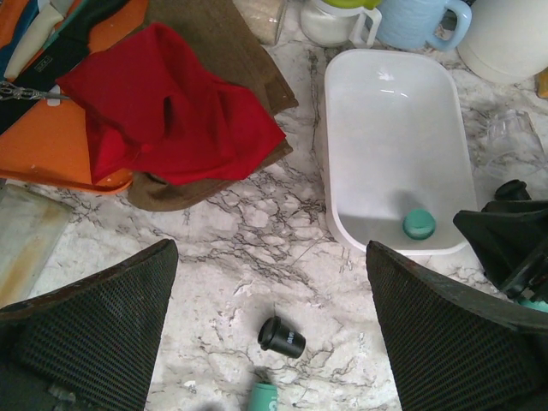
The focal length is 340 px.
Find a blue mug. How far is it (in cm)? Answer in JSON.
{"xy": [409, 23], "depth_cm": 43.5}
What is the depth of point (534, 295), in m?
0.251
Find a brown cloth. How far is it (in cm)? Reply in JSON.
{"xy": [211, 26], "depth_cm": 40.3}
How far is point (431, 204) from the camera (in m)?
0.422
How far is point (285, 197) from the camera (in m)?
0.408
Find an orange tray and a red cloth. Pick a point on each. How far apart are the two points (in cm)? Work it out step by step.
Orange tray: at (44, 147), depth ≈ 38.6 cm
Red cloth: at (164, 117), depth ≈ 27.0 cm
Difference across the image ≈ 17.8 cm
Depth difference = 38.6 − 27.0 = 11.6 cm
Straight-line distance = √(difference across the image² + depth difference²) = √(17.8² + 11.6²) = 21.2 cm
